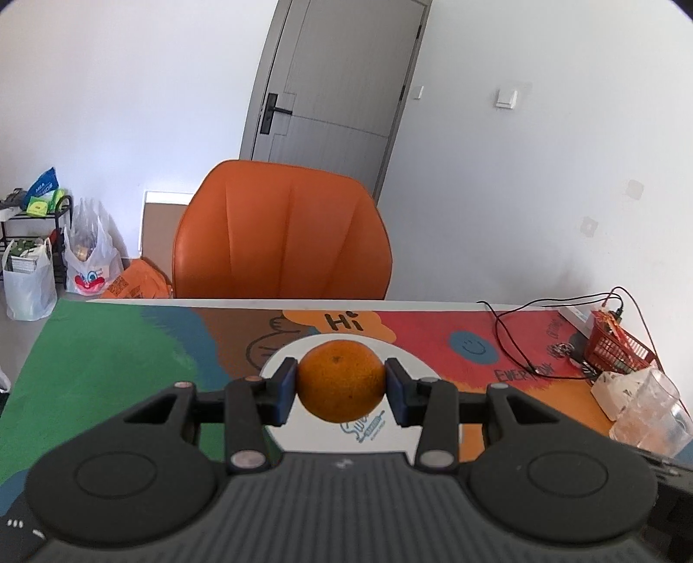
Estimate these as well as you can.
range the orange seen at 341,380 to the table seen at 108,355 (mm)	309
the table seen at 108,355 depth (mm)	287
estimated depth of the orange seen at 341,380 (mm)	128
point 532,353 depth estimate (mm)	518
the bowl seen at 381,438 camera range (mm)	293
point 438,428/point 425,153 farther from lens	point 425,153
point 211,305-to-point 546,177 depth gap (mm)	455
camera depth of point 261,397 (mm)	99
